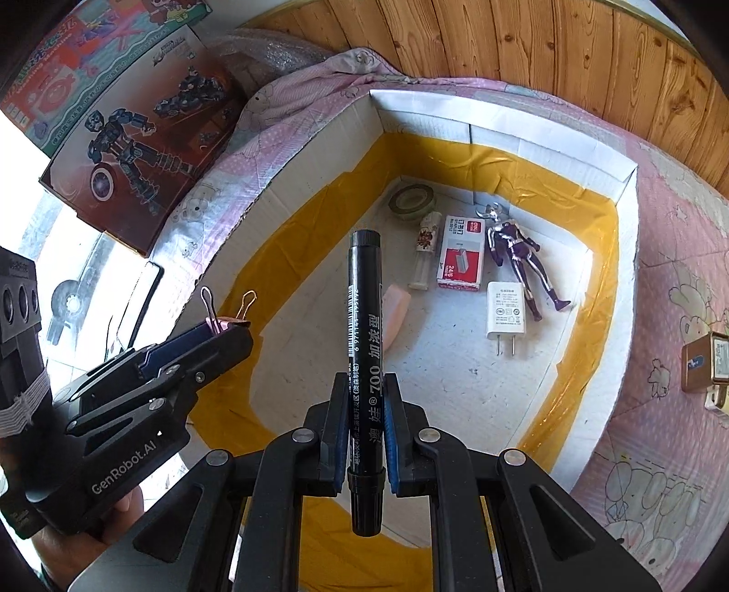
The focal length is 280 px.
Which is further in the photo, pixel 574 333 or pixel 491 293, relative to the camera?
pixel 491 293

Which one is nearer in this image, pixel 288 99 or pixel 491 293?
pixel 491 293

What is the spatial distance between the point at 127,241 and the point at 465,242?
0.595 m

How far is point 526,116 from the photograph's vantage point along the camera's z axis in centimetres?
13.1

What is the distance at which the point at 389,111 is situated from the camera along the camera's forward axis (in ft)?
0.658

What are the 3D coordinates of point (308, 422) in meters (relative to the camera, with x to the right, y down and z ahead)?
(-0.019, 0.039, 0.089)

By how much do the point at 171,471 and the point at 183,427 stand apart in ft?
1.022

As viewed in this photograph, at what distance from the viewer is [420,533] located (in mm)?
169

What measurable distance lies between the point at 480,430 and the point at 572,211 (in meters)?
0.192

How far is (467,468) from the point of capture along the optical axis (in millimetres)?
63

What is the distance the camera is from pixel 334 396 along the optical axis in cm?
10.1

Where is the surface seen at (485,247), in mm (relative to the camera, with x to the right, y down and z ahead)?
(108, -54, 229)

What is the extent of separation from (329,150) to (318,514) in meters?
0.273

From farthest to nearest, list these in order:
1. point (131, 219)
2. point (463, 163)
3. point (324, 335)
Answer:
point (131, 219)
point (324, 335)
point (463, 163)

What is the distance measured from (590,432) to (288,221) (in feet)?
0.742

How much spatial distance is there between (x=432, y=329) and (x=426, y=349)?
0.055ft

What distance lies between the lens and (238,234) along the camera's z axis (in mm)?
170

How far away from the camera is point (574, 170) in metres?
0.140

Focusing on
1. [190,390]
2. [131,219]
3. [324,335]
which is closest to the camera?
[190,390]

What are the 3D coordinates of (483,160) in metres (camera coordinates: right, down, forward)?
(0.099, -0.123, 0.195)

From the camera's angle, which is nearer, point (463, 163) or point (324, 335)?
point (463, 163)

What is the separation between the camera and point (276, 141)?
16.27 inches

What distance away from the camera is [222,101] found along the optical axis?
0.448 m
